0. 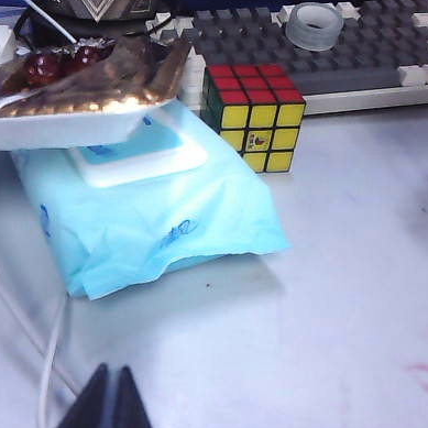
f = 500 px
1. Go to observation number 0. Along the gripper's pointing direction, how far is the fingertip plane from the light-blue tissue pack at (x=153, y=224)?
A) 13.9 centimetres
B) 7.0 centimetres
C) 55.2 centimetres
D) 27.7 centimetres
A)
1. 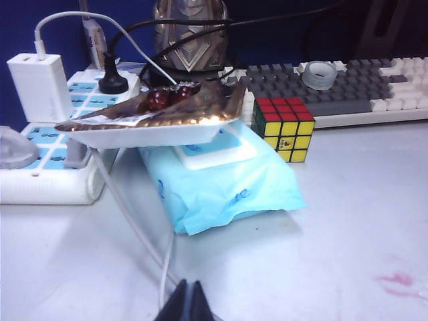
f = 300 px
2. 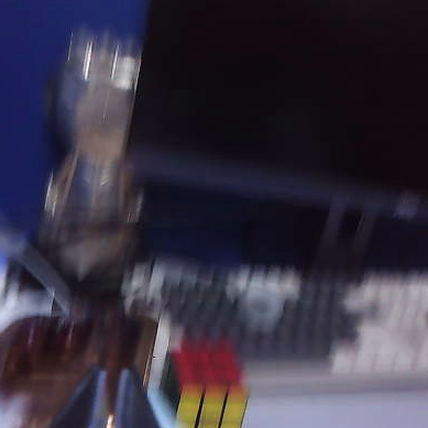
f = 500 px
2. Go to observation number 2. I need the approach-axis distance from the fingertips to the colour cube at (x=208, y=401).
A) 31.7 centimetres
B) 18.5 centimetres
B)
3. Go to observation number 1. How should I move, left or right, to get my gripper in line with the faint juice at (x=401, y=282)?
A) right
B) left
A)
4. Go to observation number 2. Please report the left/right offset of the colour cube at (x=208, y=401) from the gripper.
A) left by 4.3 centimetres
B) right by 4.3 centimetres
B)
